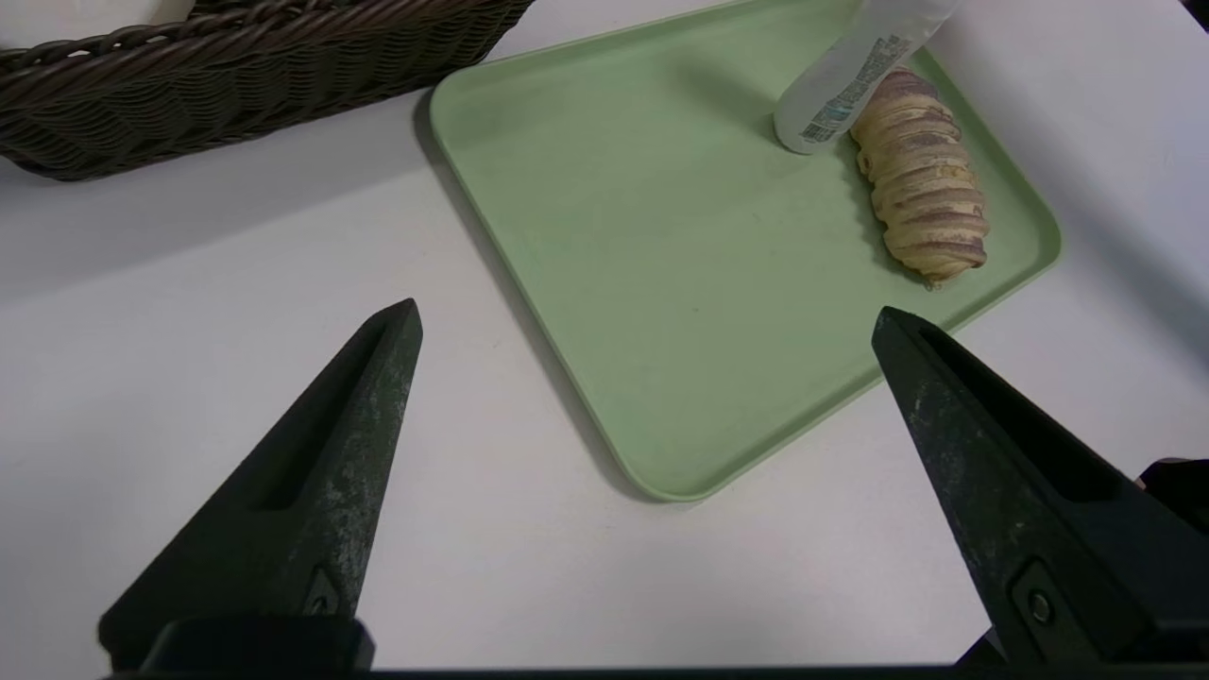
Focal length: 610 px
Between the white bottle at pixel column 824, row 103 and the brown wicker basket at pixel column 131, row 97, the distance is 34.3 cm.
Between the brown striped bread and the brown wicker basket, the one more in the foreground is the brown wicker basket.
